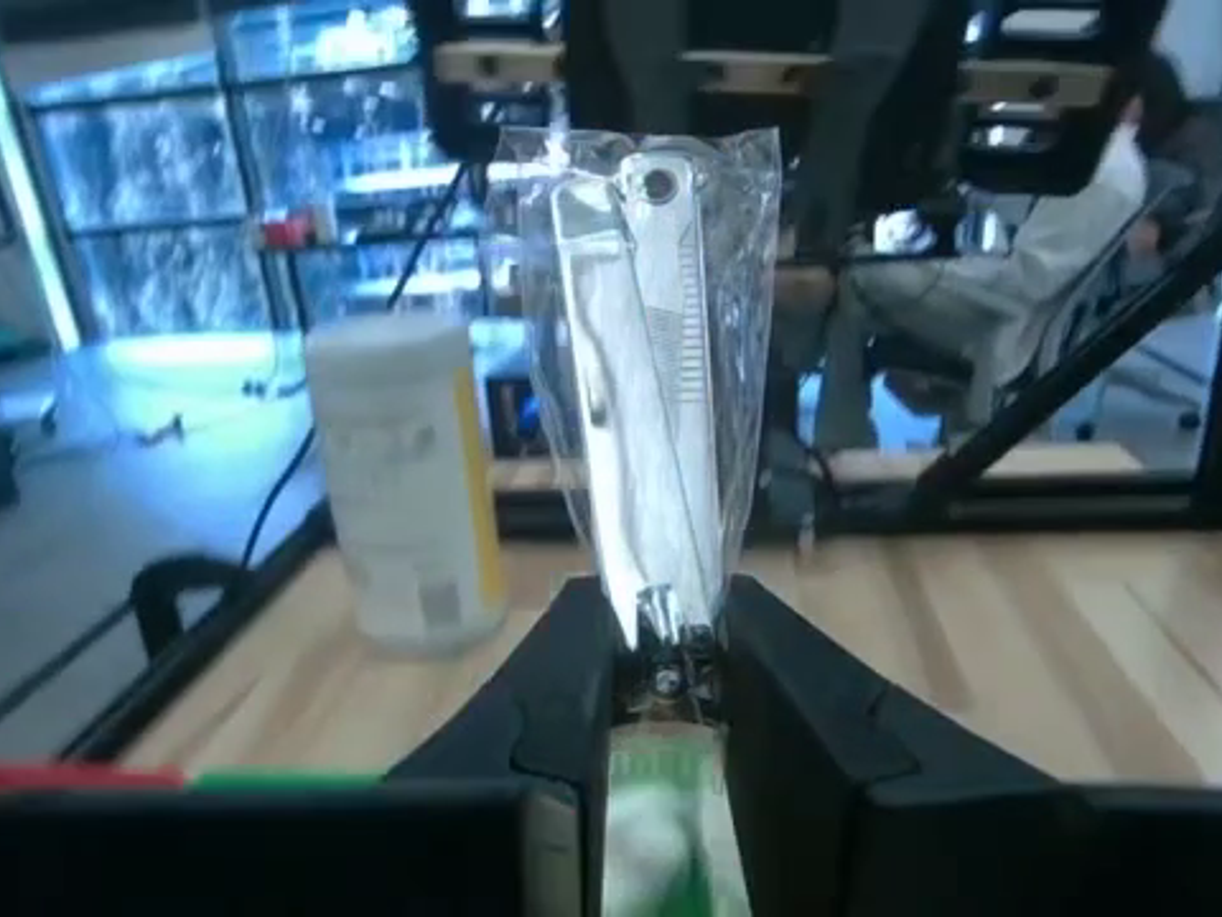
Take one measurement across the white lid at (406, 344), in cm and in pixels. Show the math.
Physical span ≈ 9.9 cm
Opposite edges: (305, 354), (470, 339)
Span in pixels = √((470 - 305)² + (354 - 339)²) = 166 px
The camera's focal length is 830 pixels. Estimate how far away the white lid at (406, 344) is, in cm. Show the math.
Distance from the camera = focal length · physical span / span in pixels = 830 · 9.9 / 166 = 49.5 cm
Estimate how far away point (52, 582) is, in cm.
270.8
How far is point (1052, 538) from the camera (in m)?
0.628
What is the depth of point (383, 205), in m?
4.262
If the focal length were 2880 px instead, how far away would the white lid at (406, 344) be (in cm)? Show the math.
Distance from the camera = focal length · physical span / span in pixels = 2880 · 9.9 / 166 = 171.8 cm
